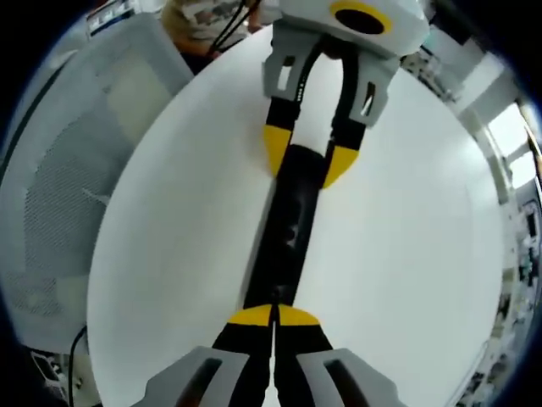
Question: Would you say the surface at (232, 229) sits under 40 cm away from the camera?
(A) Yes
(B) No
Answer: (A) Yes

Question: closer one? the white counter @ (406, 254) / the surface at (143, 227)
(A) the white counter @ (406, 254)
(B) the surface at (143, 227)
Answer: (B) the surface at (143, 227)

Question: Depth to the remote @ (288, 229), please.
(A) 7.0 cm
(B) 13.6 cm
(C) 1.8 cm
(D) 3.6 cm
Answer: (B) 13.6 cm

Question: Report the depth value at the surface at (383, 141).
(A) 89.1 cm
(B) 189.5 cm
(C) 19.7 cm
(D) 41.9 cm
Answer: (C) 19.7 cm

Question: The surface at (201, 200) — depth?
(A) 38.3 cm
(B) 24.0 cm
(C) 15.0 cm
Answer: (C) 15.0 cm

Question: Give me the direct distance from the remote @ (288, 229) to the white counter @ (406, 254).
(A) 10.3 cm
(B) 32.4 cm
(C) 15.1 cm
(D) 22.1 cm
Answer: (C) 15.1 cm

